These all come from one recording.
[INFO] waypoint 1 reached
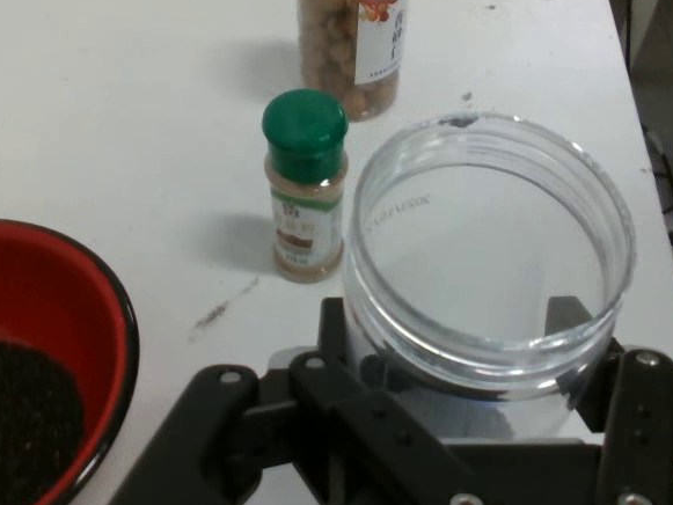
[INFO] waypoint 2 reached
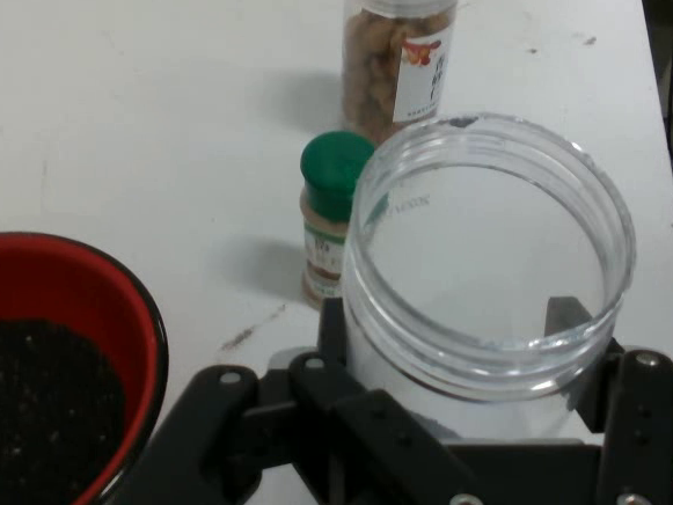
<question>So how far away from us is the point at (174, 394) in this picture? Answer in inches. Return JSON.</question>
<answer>{"result_in": 14}</answer>
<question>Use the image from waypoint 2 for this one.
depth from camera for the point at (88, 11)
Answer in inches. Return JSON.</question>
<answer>{"result_in": 21}</answer>
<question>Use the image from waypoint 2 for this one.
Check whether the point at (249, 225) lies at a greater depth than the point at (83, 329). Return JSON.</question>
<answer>{"result": true}</answer>
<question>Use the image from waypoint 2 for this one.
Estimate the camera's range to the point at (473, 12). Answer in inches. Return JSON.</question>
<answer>{"result_in": 21}</answer>
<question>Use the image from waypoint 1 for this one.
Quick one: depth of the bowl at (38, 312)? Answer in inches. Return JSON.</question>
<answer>{"result_in": 13}</answer>
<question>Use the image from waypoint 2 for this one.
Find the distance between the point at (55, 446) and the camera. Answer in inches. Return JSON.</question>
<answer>{"result_in": 12}</answer>
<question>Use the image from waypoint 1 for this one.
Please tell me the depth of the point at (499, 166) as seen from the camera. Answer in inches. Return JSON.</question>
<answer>{"result_in": 7}</answer>
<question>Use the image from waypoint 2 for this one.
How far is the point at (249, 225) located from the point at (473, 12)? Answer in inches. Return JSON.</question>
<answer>{"result_in": 11}</answer>
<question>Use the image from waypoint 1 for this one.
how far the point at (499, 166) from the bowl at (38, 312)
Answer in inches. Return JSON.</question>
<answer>{"result_in": 9}</answer>
